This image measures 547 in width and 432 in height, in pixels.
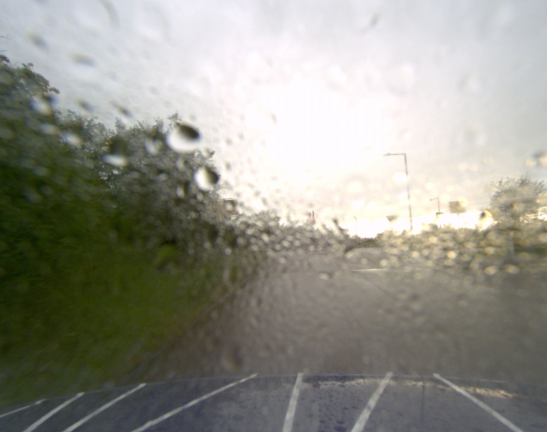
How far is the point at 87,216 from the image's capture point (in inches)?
133

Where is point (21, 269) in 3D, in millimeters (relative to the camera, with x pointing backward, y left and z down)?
(-2812, 2406, 537)

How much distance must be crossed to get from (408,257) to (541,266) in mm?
7128

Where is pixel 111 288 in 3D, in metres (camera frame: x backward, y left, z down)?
(-5.94, 3.40, 1.57)

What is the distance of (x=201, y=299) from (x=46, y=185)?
3.47 meters

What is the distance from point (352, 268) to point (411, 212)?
1256cm

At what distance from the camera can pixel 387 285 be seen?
7740 mm

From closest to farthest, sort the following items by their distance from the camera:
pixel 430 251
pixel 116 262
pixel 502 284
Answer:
pixel 116 262
pixel 502 284
pixel 430 251

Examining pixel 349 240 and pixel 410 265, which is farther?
pixel 349 240

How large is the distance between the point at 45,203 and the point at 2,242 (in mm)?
594

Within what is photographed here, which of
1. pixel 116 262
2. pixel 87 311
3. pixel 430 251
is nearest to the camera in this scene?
pixel 87 311

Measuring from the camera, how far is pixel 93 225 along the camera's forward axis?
12.4ft

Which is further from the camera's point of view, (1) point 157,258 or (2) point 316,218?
(2) point 316,218

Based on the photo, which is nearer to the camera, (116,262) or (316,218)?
(116,262)

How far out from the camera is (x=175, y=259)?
1268cm

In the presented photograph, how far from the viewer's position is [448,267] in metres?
9.67

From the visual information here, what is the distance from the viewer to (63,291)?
3244 mm

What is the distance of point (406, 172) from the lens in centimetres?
2185

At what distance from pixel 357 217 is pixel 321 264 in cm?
4937

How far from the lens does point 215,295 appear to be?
6512mm

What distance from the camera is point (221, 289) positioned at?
6943 millimetres

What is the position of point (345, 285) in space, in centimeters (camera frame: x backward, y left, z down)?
(-805, -234, 222)

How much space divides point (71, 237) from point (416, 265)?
491 inches
